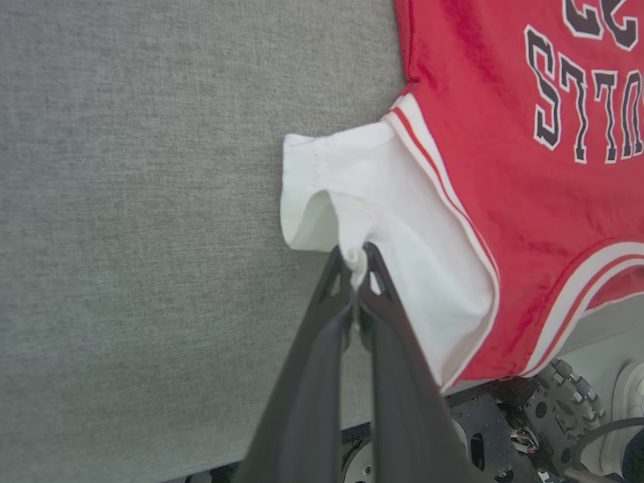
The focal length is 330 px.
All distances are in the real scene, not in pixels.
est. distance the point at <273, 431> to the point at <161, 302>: 9.5 centimeters.
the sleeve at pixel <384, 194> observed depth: 13.8 centimeters.
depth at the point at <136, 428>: 13.9 centimeters.
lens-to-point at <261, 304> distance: 14.6 centimeters.
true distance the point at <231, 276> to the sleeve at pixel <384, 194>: 7.3 centimeters.
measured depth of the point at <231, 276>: 13.9 centimeters.
